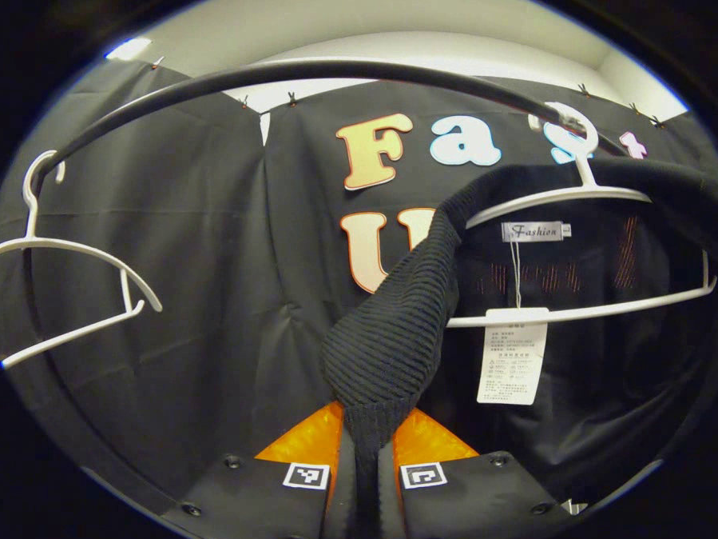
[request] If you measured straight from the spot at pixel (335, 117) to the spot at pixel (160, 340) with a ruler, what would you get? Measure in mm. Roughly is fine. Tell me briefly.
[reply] Roughly 1106 mm in a straight line.
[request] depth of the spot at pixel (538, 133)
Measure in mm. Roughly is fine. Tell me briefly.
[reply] About 617 mm.
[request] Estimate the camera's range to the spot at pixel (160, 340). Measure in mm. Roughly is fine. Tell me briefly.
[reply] Approximately 472 mm.
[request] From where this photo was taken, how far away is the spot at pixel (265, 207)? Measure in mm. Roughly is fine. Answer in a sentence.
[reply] That's 1008 mm.
